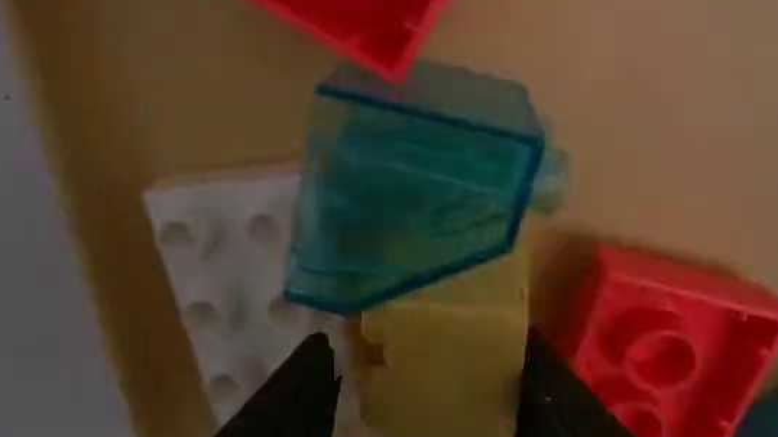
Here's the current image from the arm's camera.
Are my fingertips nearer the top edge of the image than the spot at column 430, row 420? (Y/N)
Y.

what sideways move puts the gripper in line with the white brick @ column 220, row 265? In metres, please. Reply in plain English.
Measured left/right from the fingertips, the white brick @ column 220, row 265 sits 0.040 metres to the left.

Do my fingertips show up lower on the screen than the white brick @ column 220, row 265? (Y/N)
Y.

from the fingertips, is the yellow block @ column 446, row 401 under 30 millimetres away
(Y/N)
Y.

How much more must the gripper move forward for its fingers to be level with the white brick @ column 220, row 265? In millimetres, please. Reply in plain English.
Along the gripper's pointing direction, the white brick @ column 220, row 265 lies ahead of the fingertips by 20 millimetres.

